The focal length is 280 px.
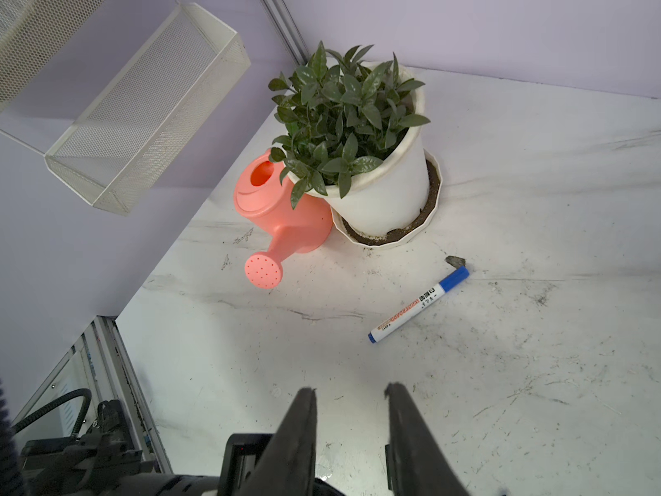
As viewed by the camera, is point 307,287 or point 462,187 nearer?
point 462,187

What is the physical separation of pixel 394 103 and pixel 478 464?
0.32 metres

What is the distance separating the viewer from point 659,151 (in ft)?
0.88

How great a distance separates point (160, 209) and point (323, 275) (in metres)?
0.43

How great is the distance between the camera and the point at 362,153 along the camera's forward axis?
0.859ft

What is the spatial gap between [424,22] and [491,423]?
500 millimetres

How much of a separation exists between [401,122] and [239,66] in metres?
0.36

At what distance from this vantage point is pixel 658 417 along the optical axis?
0.21 meters

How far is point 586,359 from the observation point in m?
0.24

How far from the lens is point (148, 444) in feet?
1.46

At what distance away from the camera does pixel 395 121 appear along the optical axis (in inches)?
9.93

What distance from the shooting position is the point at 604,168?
28.8 centimetres

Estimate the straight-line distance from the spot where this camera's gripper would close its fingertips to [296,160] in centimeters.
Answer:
19.8

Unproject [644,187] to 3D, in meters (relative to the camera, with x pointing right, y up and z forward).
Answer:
(0.325, 0.058, 0.265)

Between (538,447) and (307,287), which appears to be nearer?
(538,447)

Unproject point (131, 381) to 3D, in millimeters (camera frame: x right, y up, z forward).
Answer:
(-348, -218, 516)

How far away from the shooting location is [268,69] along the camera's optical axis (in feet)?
2.11

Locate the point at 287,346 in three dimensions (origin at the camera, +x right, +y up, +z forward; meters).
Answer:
(-0.058, -0.128, 0.395)

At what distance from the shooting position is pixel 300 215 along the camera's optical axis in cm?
37.4

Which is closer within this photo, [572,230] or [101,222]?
[572,230]

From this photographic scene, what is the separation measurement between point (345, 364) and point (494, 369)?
0.17 meters

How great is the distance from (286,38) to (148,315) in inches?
24.49

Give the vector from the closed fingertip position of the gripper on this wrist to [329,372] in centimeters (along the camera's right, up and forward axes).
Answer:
(-0.7, -9.6, 25.7)

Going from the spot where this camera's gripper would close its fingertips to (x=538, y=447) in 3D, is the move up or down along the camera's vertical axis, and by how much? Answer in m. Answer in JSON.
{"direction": "down", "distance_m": 0.117}

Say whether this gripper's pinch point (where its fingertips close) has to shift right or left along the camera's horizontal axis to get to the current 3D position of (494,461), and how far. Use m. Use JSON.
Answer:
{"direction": "right", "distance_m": 0.144}

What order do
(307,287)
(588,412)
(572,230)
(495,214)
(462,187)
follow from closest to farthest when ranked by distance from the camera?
(588,412), (572,230), (495,214), (462,187), (307,287)

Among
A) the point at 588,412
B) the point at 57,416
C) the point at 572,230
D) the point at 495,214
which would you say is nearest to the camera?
the point at 588,412
